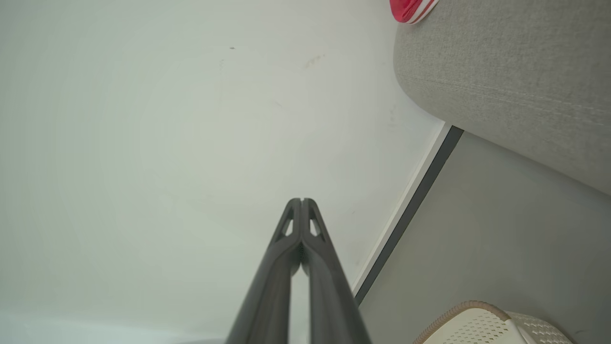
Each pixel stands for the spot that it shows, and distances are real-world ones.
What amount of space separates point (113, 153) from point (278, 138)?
1.286ft

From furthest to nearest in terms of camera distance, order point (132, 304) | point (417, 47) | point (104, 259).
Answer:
point (132, 304) → point (104, 259) → point (417, 47)

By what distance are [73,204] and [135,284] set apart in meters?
0.324

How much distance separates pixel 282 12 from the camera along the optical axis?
439mm

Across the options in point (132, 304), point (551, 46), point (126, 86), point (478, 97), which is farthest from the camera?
point (132, 304)

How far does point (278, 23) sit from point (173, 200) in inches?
19.45

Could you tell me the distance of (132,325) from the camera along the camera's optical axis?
0.852 m

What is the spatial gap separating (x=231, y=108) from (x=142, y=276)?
62.8cm

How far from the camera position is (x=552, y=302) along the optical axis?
0.358 meters

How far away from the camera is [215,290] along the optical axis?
80.0 cm

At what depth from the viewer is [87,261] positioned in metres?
0.683

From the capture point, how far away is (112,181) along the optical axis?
0.570 m

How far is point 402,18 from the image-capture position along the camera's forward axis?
270mm

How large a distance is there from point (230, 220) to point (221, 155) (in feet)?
0.647

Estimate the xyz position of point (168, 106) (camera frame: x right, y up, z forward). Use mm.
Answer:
(-298, 185, 502)

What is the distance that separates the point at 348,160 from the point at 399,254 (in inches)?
15.18

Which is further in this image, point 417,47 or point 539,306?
point 539,306

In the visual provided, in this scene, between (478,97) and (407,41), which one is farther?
(407,41)

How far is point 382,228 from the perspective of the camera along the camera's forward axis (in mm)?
739

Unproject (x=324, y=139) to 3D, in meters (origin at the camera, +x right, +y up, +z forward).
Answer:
(0.050, 0.126, 0.575)

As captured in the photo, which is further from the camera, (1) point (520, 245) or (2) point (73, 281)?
(2) point (73, 281)

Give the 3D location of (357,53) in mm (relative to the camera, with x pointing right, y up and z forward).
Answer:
(114, 292, 488)

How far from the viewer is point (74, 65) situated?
441 mm
